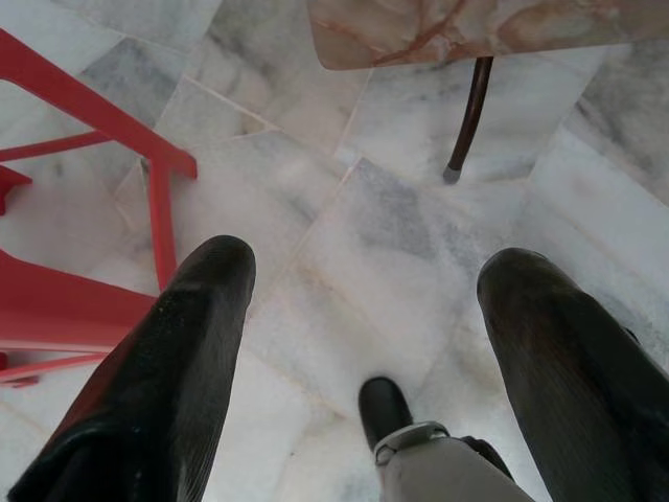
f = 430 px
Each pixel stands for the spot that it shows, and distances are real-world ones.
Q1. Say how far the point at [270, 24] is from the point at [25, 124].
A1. Approximately 47.5 cm

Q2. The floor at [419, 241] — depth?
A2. Approximately 67.8 cm

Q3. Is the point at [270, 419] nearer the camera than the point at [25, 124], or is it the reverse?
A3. The point at [270, 419]

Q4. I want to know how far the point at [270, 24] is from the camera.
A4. Approximately 76.5 cm

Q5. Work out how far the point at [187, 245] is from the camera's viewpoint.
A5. Approximately 70.1 cm

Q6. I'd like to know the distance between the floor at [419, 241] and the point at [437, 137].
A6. Approximately 17.9 cm

